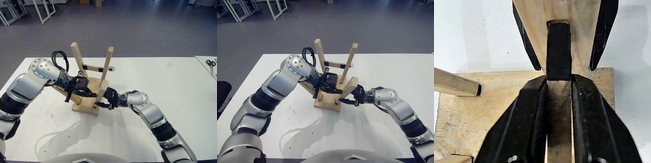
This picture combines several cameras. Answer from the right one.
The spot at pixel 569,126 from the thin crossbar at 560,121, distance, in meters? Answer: Close to 0.006 meters.
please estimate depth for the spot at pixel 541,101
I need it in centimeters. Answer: Depth: 8.0 centimeters.
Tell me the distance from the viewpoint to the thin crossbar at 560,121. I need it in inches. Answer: Depth: 3.5 inches.
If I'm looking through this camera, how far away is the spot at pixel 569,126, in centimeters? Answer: Looks like 8.6 centimeters.
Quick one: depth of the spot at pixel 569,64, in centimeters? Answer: Depth: 9.2 centimeters.
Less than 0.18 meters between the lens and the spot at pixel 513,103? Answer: Yes
